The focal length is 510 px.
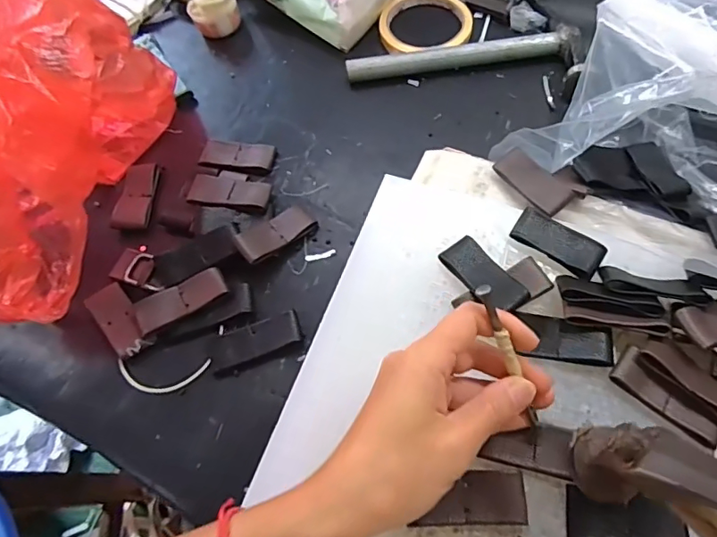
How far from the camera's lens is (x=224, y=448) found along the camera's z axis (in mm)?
352

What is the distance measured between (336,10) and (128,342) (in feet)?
1.080

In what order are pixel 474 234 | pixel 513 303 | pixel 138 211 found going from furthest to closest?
pixel 138 211
pixel 474 234
pixel 513 303

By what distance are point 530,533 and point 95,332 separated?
0.316 meters

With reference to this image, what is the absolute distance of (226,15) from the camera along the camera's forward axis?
19.75 inches

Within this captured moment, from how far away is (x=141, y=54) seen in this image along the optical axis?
410 mm

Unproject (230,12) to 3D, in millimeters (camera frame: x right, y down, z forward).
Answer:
(-128, -261, 503)

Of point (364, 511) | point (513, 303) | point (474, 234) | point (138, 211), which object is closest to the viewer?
point (364, 511)

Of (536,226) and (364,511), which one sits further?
(536,226)

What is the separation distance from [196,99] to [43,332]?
23.4 centimetres

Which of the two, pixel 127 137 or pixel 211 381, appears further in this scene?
pixel 127 137

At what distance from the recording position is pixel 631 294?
0.977 ft

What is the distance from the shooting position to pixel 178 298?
0.389 m

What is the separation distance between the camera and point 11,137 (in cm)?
31.0

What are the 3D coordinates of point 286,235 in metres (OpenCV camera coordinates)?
(-0.055, -0.028, 0.404)

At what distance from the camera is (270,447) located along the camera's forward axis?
1.008 ft

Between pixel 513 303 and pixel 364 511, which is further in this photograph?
pixel 513 303

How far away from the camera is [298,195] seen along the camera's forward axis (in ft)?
1.407

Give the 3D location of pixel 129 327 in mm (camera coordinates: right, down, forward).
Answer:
(-159, 39, 386)

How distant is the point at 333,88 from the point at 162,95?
150 millimetres

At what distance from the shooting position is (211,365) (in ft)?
1.233

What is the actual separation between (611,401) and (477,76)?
318mm
